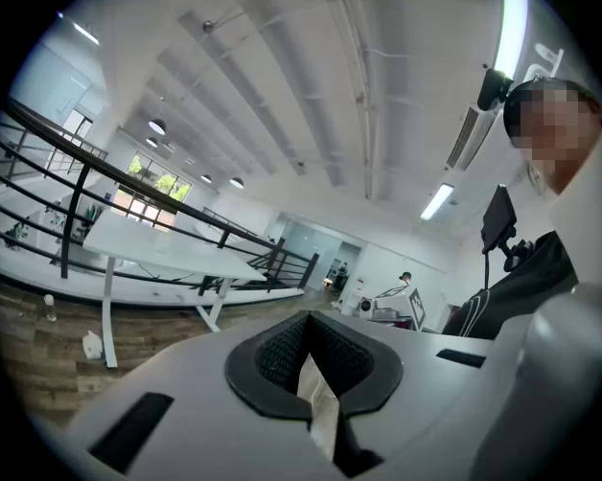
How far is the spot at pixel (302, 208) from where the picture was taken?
The depth is 516 cm.
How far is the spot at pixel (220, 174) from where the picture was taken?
The depth is 680 cm.
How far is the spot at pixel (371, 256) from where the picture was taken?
The depth is 377 cm.
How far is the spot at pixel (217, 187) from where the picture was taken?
The depth is 704 cm.
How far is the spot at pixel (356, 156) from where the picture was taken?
The depth is 327 cm.
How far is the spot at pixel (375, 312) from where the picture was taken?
The depth is 19 cm.
